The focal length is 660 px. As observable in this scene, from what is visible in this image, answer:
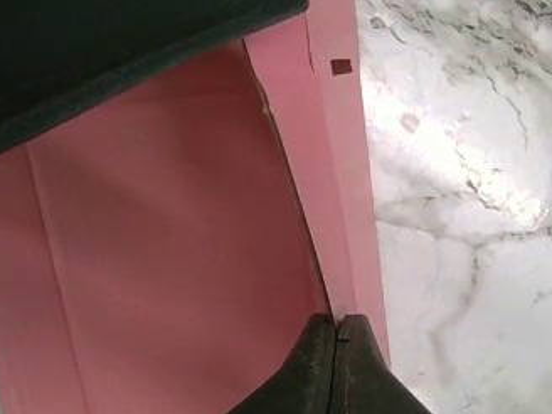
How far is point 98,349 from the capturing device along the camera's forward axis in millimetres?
225

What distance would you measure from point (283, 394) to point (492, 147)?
0.525 ft

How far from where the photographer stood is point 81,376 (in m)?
0.226

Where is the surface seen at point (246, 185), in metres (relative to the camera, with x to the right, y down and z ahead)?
(-0.009, -0.007, 0.223)

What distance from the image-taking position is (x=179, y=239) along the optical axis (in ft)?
0.731

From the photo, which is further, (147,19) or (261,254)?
(261,254)

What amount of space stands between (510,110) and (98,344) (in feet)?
0.531

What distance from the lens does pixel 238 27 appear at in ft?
0.390

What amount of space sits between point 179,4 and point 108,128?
10.8 cm

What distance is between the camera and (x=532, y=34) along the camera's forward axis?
223 millimetres

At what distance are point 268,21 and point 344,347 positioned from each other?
61mm

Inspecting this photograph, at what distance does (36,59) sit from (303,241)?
137 millimetres

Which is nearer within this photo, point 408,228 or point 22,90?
point 22,90

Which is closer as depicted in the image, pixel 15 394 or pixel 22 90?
pixel 22 90

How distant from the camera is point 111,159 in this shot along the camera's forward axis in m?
0.216

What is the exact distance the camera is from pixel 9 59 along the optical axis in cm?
9.8

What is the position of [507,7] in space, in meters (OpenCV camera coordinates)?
(0.079, -0.068, 0.221)

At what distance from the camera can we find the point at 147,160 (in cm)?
21.7

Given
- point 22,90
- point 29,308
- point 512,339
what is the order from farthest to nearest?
point 512,339, point 29,308, point 22,90

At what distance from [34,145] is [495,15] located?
154mm

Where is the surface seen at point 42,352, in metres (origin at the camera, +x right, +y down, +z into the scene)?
(-0.075, 0.047, 0.223)

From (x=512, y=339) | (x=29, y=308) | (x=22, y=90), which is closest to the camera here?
(x=22, y=90)

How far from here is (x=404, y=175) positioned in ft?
0.747
